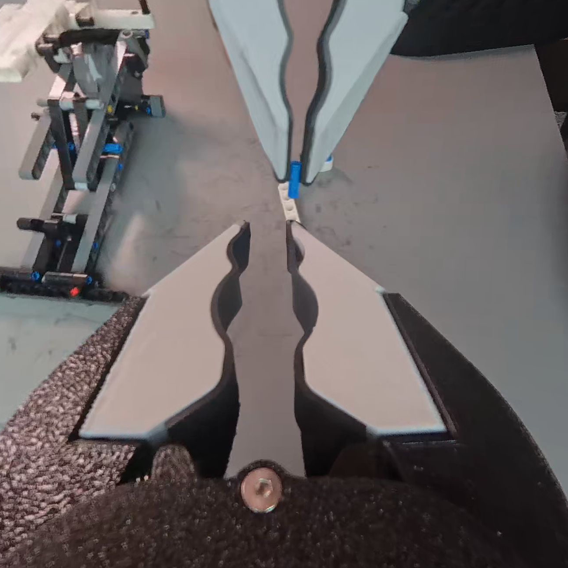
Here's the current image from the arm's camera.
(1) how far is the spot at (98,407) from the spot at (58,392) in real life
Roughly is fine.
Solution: Estimated: 1 cm.
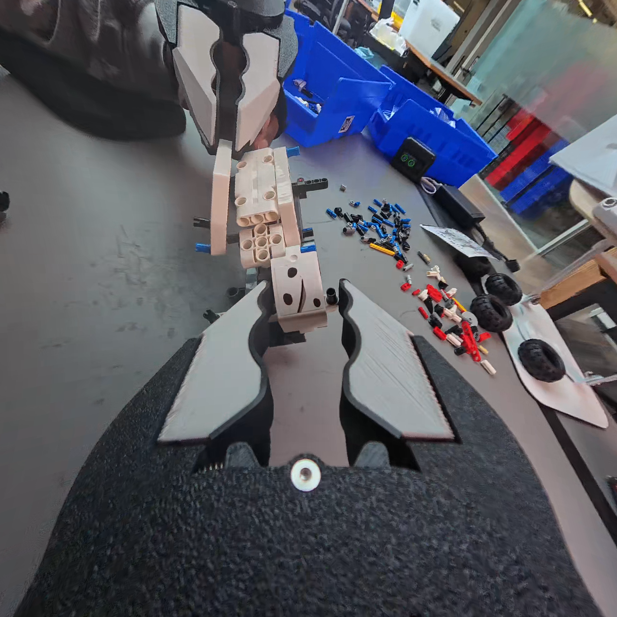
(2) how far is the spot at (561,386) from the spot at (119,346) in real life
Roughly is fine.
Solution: Estimated: 50 cm.
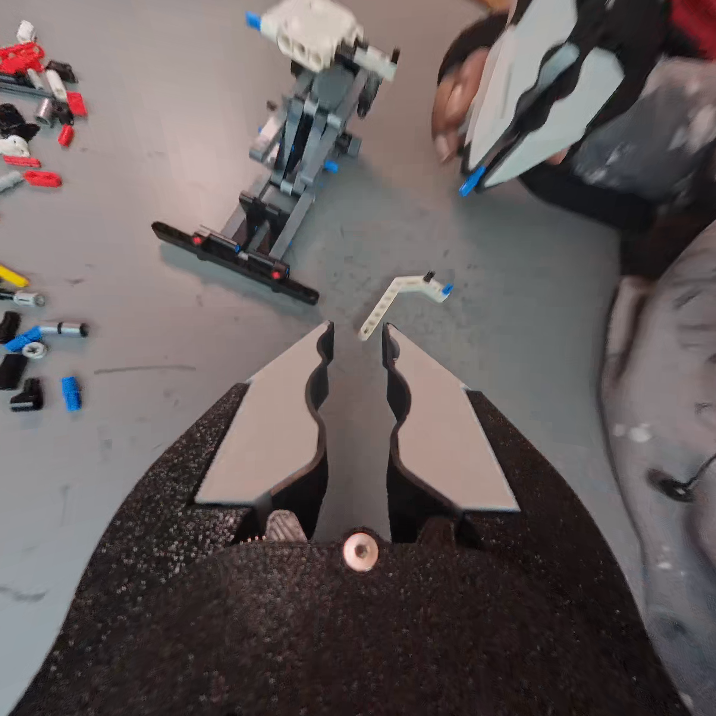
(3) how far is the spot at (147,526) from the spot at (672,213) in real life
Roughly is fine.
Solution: Estimated: 47 cm.
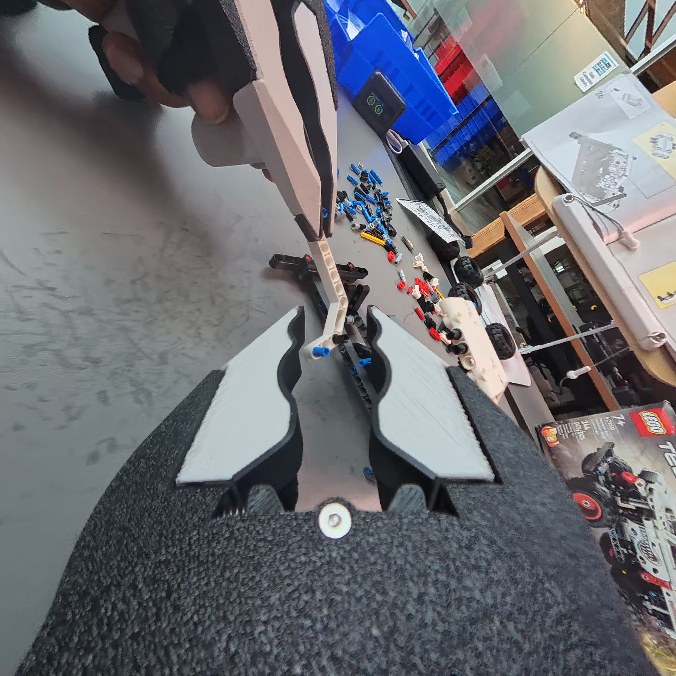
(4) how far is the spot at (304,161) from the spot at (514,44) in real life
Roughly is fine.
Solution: Estimated: 522 cm.
